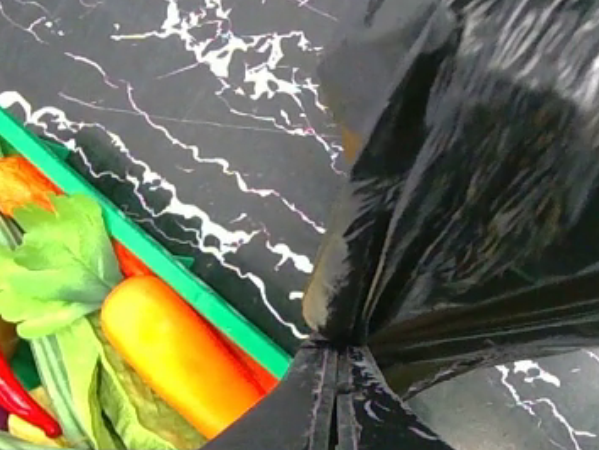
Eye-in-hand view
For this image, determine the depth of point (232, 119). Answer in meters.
0.44 meters
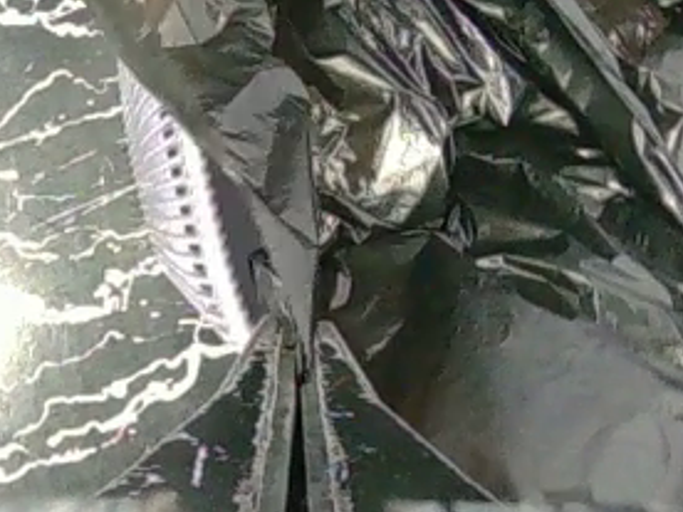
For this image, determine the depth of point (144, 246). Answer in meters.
0.47 meters
